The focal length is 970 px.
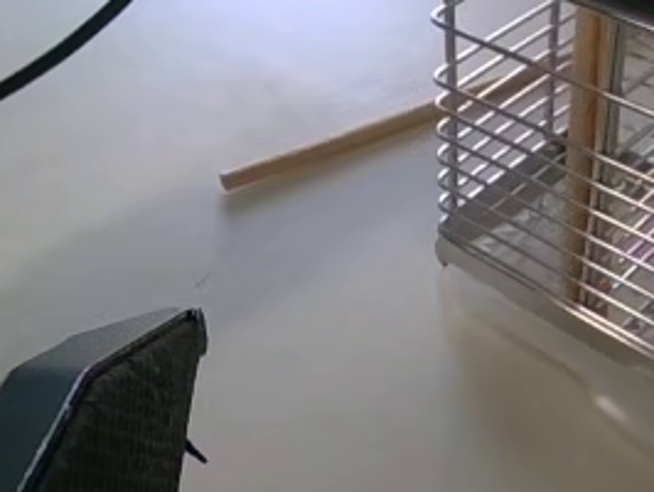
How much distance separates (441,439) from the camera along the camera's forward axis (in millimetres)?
304

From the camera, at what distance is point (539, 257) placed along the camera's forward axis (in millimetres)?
342

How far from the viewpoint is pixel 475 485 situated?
29.0 centimetres

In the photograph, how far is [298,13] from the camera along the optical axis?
0.516m

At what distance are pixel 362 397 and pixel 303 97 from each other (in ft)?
0.602

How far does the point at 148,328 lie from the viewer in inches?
3.68

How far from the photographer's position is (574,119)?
0.290 metres

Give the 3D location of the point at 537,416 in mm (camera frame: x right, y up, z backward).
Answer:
(68, -55, -306)

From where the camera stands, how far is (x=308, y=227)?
1.274ft

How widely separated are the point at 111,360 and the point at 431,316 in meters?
0.268

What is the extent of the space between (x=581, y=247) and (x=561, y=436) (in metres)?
0.066

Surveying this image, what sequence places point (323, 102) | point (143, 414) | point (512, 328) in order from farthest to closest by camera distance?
point (323, 102) > point (512, 328) > point (143, 414)

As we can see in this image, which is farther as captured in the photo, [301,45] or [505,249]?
[301,45]

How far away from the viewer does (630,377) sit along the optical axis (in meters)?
0.315

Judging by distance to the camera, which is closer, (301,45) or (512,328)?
(512,328)

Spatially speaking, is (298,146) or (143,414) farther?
(298,146)

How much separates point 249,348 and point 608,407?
124 mm

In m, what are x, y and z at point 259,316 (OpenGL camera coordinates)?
(-0.024, -0.025, -0.353)

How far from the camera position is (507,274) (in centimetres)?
33.0

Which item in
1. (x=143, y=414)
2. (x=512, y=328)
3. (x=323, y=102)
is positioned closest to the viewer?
(x=143, y=414)

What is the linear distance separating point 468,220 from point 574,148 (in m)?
0.057

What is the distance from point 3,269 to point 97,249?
0.120ft

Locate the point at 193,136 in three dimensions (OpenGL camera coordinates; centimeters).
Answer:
(-5.9, 4.9, -44.2)
